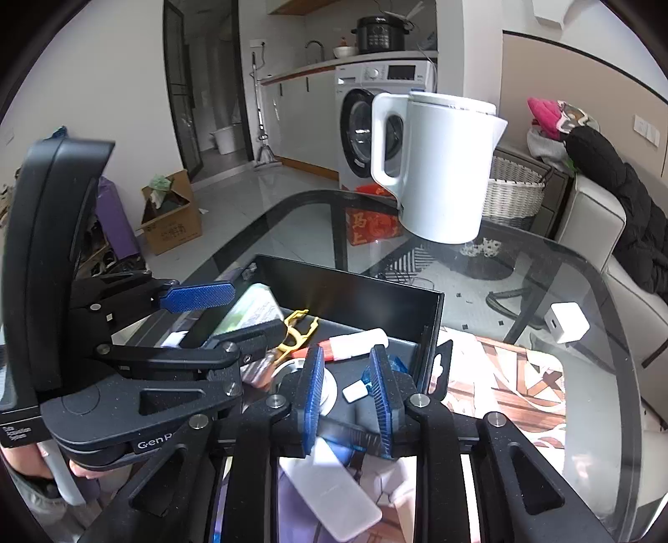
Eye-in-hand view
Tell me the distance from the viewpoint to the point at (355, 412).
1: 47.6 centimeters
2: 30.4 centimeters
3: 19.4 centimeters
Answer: 3
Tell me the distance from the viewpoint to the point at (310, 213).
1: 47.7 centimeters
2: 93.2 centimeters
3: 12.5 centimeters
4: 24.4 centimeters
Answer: 1
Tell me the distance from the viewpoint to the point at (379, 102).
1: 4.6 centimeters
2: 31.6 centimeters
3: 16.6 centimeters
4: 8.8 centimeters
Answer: 2
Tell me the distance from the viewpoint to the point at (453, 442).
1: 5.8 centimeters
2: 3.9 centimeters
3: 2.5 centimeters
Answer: 1
